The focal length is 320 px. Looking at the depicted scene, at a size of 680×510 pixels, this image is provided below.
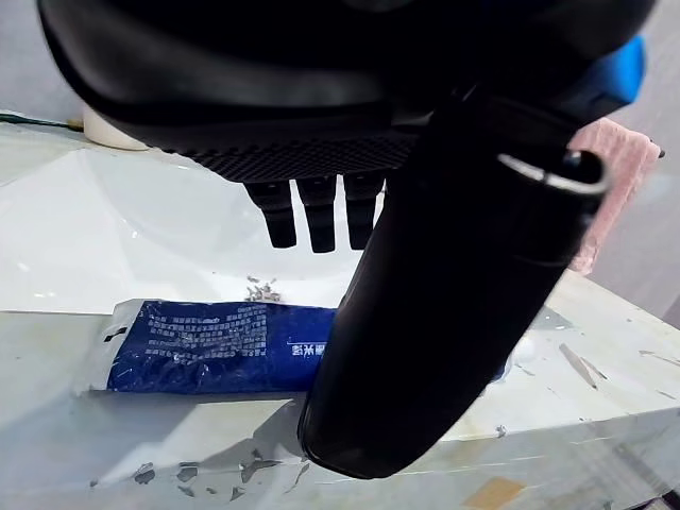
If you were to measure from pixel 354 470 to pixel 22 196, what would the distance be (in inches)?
12.49

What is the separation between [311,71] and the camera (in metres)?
0.047

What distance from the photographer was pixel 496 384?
176 mm

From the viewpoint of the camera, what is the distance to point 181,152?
61mm

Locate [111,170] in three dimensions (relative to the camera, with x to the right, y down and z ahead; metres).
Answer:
(-0.288, -0.116, 0.376)

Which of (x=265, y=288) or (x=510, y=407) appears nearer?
(x=510, y=407)

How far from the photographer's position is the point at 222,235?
0.442 meters

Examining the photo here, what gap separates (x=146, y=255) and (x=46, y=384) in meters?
0.335

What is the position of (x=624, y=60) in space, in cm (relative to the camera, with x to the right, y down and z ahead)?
(3.8, -3.0, 4.5)

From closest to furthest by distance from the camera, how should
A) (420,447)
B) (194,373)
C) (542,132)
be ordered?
(542,132) → (420,447) → (194,373)

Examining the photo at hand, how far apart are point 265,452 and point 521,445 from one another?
0.376 ft

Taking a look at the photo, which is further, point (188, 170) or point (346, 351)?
point (188, 170)

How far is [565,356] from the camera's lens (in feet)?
0.748

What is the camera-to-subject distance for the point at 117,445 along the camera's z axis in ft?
0.310

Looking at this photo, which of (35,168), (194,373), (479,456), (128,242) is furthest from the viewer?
(128,242)

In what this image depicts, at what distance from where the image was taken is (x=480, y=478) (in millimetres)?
147

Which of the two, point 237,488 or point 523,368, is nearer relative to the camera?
point 237,488

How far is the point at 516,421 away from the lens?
5.81 inches

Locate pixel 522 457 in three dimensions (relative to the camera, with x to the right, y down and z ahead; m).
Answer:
(0.078, 0.088, 0.152)

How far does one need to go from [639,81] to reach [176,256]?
1.534 feet

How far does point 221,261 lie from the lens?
0.446 metres

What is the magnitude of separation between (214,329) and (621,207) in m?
0.928

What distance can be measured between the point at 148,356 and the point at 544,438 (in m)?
0.173
